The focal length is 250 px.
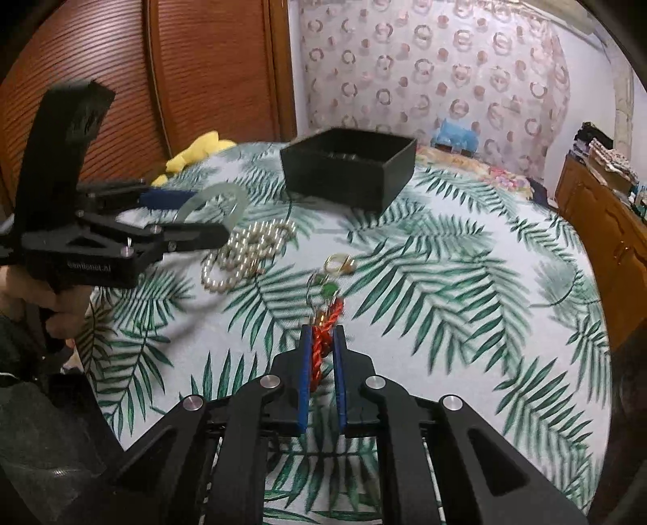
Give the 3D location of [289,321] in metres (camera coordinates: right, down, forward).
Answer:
(-0.022, 0.033, 0.168)

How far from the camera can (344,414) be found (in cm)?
6.9

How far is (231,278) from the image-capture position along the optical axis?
19.4 cm

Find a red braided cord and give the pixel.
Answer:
[321,343]

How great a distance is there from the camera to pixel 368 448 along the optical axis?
10.6 centimetres

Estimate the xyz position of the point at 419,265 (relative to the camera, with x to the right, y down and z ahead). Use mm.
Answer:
(80, -6, 195)

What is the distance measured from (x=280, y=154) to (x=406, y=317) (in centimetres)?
22.1

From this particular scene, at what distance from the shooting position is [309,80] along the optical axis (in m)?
1.816

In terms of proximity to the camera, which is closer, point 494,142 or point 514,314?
point 514,314

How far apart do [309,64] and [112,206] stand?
2.425 meters

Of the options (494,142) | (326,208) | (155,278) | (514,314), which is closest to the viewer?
(514,314)

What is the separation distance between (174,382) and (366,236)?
0.198m

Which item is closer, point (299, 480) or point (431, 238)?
point (299, 480)

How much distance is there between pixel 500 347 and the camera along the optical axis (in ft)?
0.443

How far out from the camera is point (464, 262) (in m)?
0.194

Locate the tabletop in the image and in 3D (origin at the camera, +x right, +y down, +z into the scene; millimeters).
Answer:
(464, 303), at (107, 23, 165)

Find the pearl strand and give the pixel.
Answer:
[242, 254]

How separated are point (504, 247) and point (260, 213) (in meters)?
0.265

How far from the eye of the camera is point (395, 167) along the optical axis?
23.3 centimetres

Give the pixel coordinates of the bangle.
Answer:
(228, 189)

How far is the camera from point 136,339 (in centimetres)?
15.9
